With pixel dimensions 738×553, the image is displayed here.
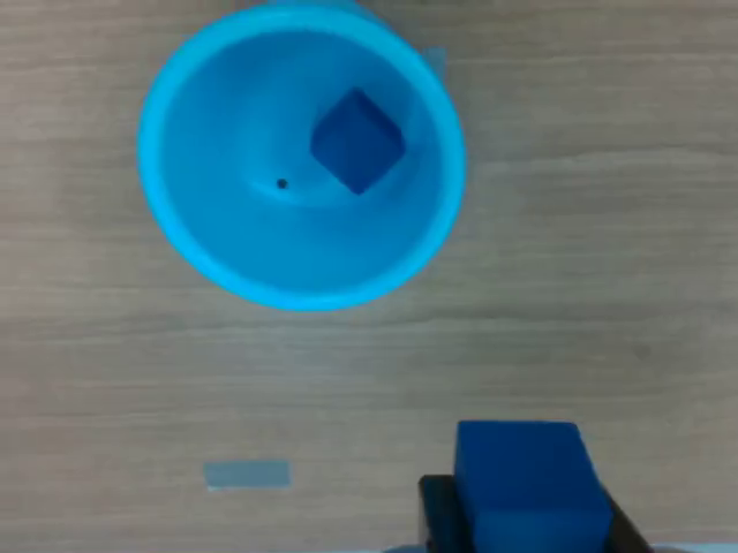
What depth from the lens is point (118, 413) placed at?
363 mm

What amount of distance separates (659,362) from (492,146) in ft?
0.47

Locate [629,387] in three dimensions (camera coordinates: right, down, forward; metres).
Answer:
(0.131, 0.055, 0.357)

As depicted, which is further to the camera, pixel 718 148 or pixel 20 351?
pixel 20 351

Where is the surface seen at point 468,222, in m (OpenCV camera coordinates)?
(0.044, -0.025, 0.308)

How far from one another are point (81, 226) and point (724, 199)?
277 mm

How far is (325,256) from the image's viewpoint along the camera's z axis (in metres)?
0.26

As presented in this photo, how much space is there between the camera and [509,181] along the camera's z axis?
0.30 metres

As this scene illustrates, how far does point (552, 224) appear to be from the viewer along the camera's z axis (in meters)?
0.31

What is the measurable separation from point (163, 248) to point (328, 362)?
0.10 m

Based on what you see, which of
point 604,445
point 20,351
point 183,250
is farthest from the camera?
point 604,445

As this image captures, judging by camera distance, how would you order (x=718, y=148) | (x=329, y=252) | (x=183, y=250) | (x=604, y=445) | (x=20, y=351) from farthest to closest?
(x=604, y=445), (x=20, y=351), (x=718, y=148), (x=329, y=252), (x=183, y=250)

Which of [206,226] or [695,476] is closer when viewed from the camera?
[206,226]

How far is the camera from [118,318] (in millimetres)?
333

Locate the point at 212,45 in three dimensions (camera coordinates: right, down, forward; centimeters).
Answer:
(-4.4, -6.6, 20.0)

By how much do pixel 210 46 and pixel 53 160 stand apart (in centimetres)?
12.7

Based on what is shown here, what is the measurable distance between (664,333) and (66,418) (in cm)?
30.1

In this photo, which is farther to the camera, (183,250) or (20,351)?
(20,351)

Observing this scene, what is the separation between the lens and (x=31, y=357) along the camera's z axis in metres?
0.34

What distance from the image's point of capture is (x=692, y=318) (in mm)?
335

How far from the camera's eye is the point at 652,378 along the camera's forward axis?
354 mm

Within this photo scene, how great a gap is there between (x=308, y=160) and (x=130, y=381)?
0.497 feet

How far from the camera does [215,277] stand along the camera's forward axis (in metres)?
0.23
